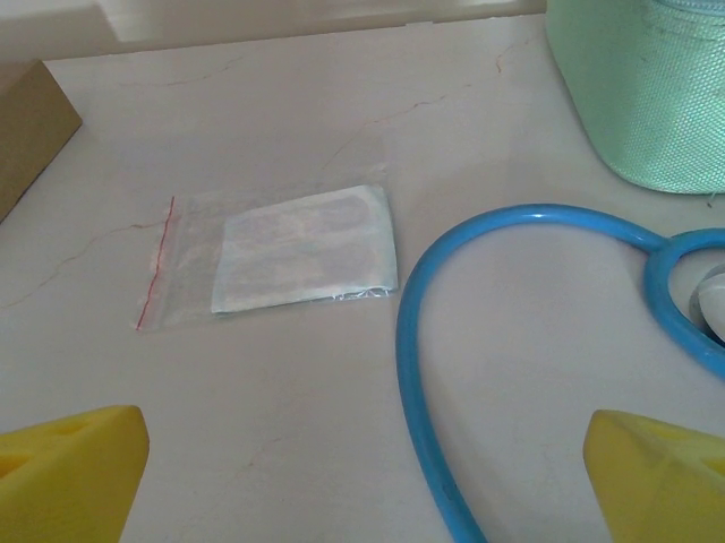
Q1. distance camera the surface at x=714, y=224
Options: 19 cm | 10 cm
A1. 19 cm

Q2. Check whether the distance from the camera to the surface at x=161, y=221 is below 41 cm.
Options: No | Yes
A2. Yes

Q3. What is the depth value of the surface at x=373, y=510?
Options: 68 cm | 41 cm | 14 cm | 24 cm
A3. 14 cm

Q4. From the camera, how far is the surface at x=499, y=62?
Options: 14 cm | 31 cm
A4. 31 cm

Q5. Let me know whether the surface at x=604, y=234 is farther from the camera than 10 cm.
Options: No | Yes
A5. Yes

